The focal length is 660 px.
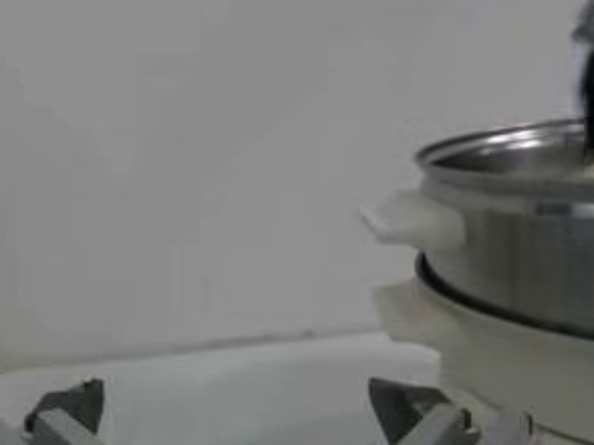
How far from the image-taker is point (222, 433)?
1.780 feet

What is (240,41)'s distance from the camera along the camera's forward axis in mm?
669

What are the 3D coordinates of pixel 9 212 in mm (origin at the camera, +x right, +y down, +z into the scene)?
(-311, -11, 678)

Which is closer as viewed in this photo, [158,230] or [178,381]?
[178,381]

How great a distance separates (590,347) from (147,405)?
406 millimetres

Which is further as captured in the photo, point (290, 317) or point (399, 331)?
point (290, 317)

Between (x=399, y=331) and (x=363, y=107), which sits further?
(x=363, y=107)

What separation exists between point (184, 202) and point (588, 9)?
1.358 ft

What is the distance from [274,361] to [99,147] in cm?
28.6

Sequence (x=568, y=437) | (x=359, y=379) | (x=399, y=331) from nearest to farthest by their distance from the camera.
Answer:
(x=568, y=437) → (x=399, y=331) → (x=359, y=379)

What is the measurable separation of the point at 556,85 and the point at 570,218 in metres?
0.44

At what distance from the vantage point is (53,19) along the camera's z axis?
64.7 centimetres

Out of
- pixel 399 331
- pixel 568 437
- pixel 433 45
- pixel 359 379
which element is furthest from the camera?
pixel 433 45

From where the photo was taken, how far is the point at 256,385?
2.060 ft

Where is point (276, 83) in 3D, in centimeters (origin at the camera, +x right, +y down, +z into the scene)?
(-2.3, -14.1, 68.1)

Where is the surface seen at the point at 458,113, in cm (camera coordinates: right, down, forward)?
(16.0, -11.0, 70.3)

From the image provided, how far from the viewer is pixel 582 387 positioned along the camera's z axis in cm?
32.6

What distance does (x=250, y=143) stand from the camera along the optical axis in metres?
0.69

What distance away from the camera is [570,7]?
69.2 centimetres

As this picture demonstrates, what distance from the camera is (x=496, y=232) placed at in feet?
1.12

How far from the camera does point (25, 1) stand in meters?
0.64

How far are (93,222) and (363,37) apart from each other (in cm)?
33.8

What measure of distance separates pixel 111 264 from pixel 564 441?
19.37 inches
